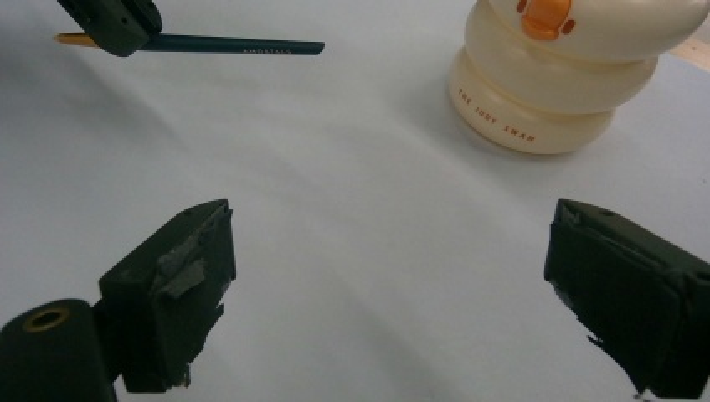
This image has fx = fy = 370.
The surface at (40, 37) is 0.0 centimetres above the table.
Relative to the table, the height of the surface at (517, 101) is 3.7 centimetres.
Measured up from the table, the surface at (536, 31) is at 7.8 centimetres.
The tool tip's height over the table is 6.9 centimetres.
